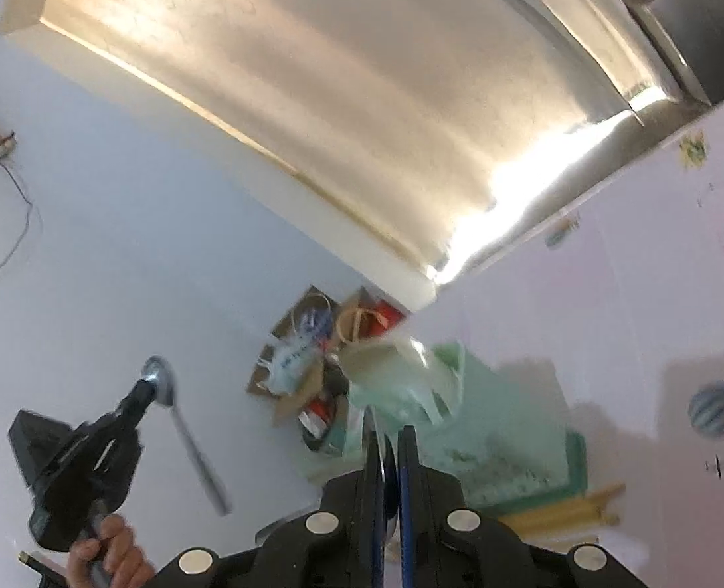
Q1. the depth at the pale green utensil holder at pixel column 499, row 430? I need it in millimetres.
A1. 222

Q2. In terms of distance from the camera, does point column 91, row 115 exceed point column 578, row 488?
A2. Yes.

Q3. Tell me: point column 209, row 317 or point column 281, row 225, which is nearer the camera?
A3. point column 281, row 225

